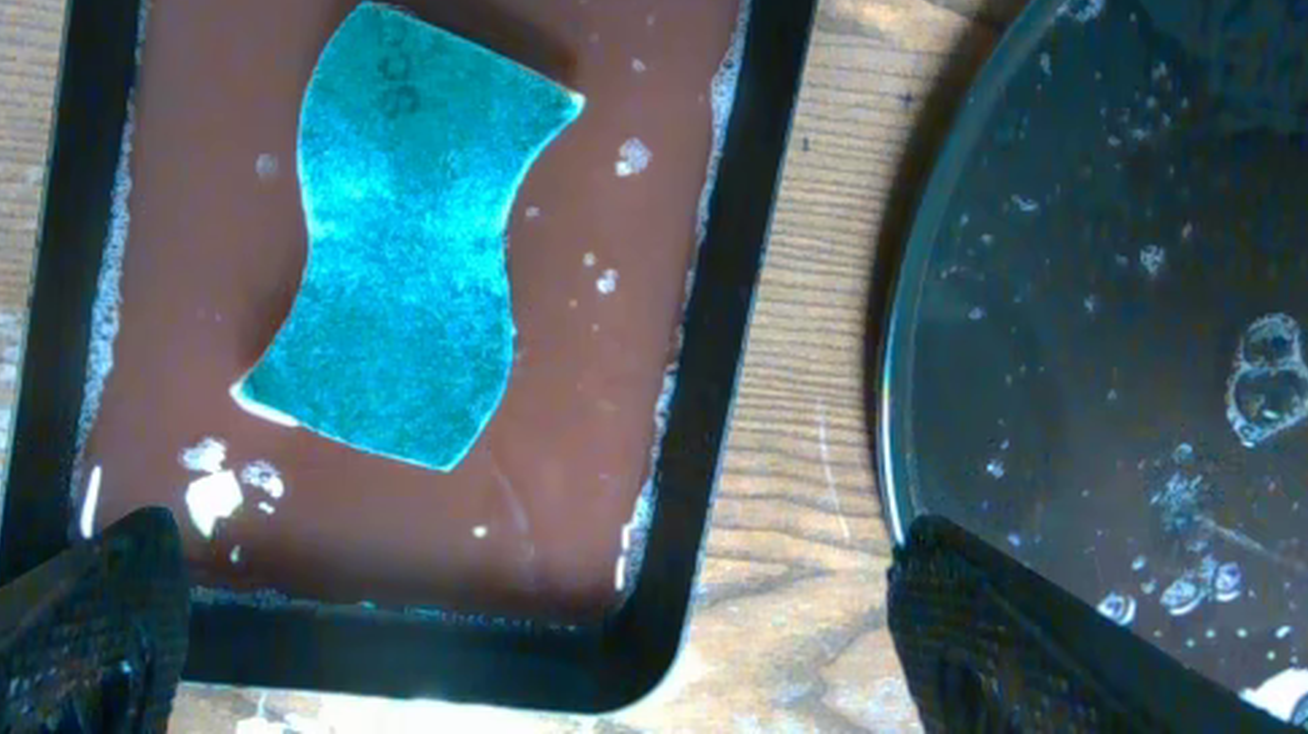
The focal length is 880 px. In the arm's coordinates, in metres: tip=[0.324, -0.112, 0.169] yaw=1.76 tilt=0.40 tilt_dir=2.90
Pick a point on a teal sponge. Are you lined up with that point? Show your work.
Teal sponge: pixel (405, 236)
Going straight down, the gripper lands at: (441, 318)
Offset right in the picture ≈ -0.010 m
Offset up in the picture ≈ 0.022 m
Picture right, in the arm's axes = (cos(yaw), sin(yaw)) = (cos(1.76), sin(1.76)) = (-0.188, 0.982)
Picture up, in the arm's axes = (-sin(yaw), cos(yaw)) = (-0.982, -0.188)
Move = offset right * picture right + offset up * picture up = -0.010 * (-0.188, 0.982) + 0.022 * (-0.982, -0.188) = (-0.020, -0.014) m
Target = tip + move = (0.324, -0.112) + (-0.020, -0.014) = (0.304, -0.126) m
Length of the move = sqrt((-0.020)^2 + (-0.014)^2) = 0.024 m
Lined up (within 0.02 m)? 0.024 >= 0.02, so no
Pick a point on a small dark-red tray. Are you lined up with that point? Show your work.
Small dark-red tray: pixel (184, 85)
Going straight down, the gripper lands at: (441, 318)
Offset right in the picture ≈ -0.071 m
Offset up in the picture ≈ 0.064 m
Picture right, in the arm's axes = (cos(yaw), sin(yaw)) = (cos(1.76), sin(1.76)) = (-0.188, 0.982)
Picture up, in the arm's axes = (-sin(yaw), cos(yaw)) = (-0.982, -0.188)
Move = offset right * picture right + offset up * picture up = -0.071 * (-0.188, 0.982) + 0.064 * (-0.982, -0.188) = (-0.050, -0.082) m
Target = tip + move = (0.324, -0.112) + (-0.050, -0.082) = (0.274, -0.194) m
Length of the move = sqrt((-0.050)^2 + (-0.082)^2) = 0.096 m
Lined up (within 0.02 m)? 0.096 >= 0.02, so no
